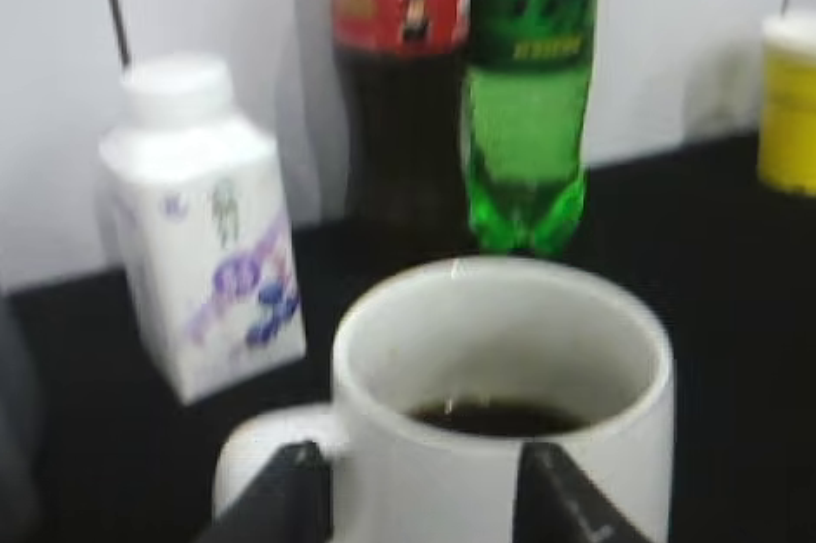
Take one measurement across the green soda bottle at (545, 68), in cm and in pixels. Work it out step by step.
Real span ≈ 5.5 cm
Edge pixels: (470, 67), (591, 70)
Span in pixels = √((591 − 470)² + (70 − 67)²) = 121 px
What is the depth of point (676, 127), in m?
0.534
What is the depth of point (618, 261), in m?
0.410
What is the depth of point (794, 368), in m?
0.330
